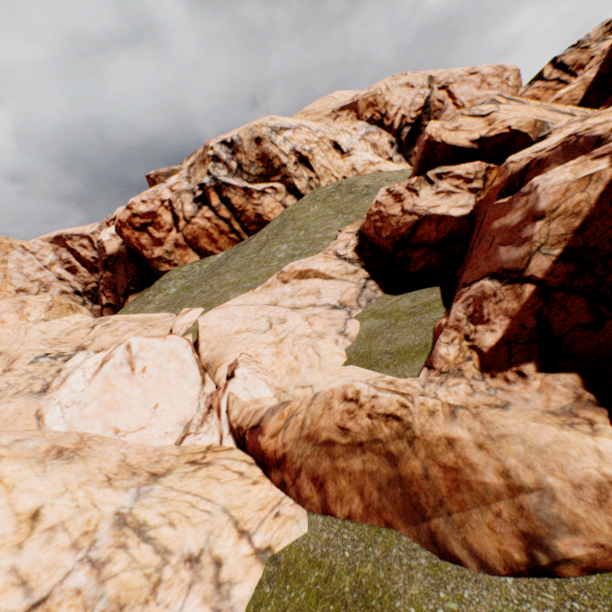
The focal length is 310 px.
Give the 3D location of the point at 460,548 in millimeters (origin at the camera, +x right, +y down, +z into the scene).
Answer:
(2012, 3158, 3986)

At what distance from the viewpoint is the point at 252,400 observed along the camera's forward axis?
8781mm

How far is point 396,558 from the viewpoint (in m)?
4.37

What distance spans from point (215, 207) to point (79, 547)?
3959 cm

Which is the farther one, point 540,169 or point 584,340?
point 540,169

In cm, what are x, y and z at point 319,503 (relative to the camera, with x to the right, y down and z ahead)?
(26, 372, 576)

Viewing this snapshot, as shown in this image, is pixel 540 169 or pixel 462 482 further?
pixel 540 169

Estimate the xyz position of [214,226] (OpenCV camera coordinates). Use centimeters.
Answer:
(-1197, -1047, 4012)

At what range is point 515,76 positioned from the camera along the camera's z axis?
51375 mm

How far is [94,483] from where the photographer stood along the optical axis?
19.0 feet

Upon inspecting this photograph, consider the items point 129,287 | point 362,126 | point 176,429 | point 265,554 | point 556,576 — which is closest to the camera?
point 556,576

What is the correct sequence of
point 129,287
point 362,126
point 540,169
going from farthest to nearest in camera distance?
point 362,126 > point 129,287 > point 540,169

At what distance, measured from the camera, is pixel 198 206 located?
39.9m

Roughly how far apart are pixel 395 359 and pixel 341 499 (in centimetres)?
461

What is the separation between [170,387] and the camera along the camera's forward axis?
9297 mm

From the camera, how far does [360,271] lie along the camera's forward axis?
15.5m

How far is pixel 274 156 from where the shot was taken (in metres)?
40.3

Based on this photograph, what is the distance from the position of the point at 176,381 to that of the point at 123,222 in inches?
1631

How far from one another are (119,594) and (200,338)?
8.83 m

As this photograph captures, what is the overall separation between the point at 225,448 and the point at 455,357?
6208 millimetres

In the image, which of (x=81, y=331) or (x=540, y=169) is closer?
(x=540, y=169)

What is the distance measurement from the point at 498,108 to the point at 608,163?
1174 centimetres

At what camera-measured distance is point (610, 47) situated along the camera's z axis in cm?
2517
